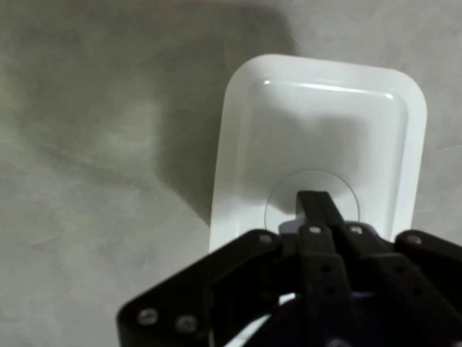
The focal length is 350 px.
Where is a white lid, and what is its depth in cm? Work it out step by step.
Position in the image: (317, 135)
Edge pixels: (217, 150), (419, 172)
Size in the image = sqrt((419 - 217)^2 + (172 - 150)^2) = 203 px
Physical size ≈ 10.5 cm
Depth = focal length * physical size / size in the image = 350 * 10.5 / 203 = 18.1 cm
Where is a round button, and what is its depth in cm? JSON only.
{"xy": [312, 181], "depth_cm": 18.2}
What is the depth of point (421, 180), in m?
0.359
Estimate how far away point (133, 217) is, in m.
0.347
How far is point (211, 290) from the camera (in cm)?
9.5
